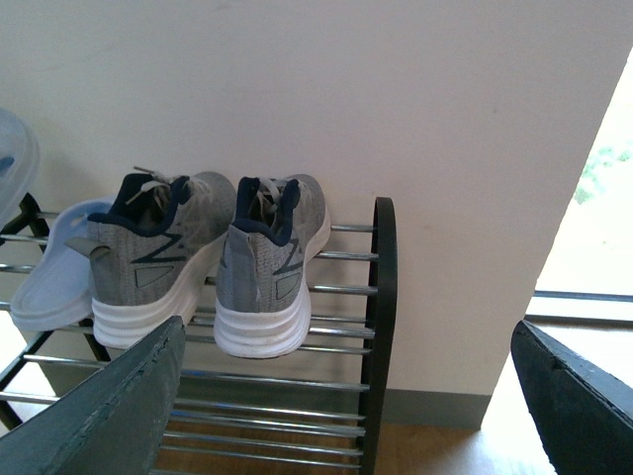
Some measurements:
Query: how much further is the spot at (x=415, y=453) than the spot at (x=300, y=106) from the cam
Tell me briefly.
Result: Close to 0.294 metres.
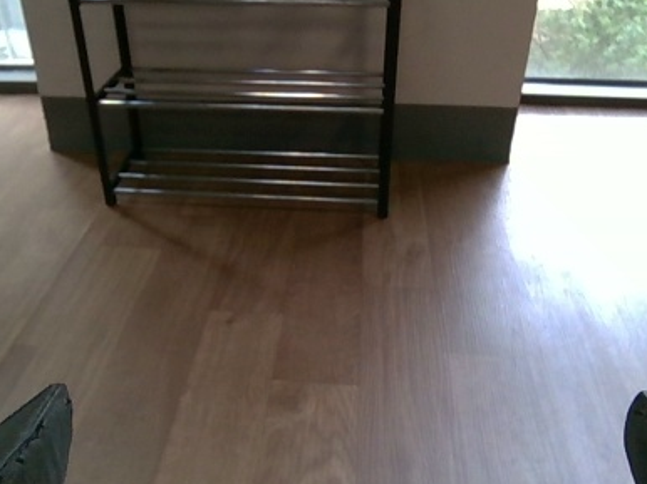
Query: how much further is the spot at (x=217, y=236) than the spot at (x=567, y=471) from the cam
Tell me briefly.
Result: Close to 0.387 metres.
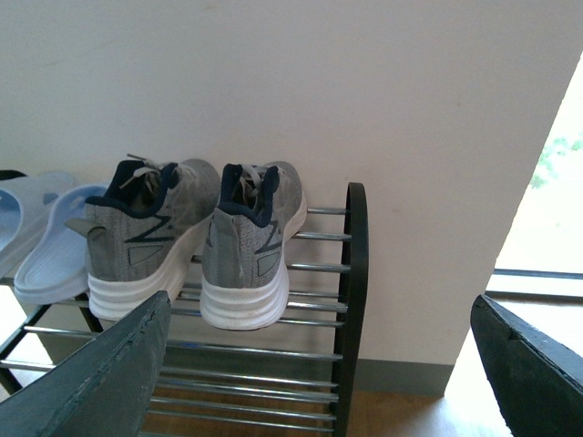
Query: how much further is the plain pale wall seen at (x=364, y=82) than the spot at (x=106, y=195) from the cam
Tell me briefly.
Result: Close to 0.140 metres.
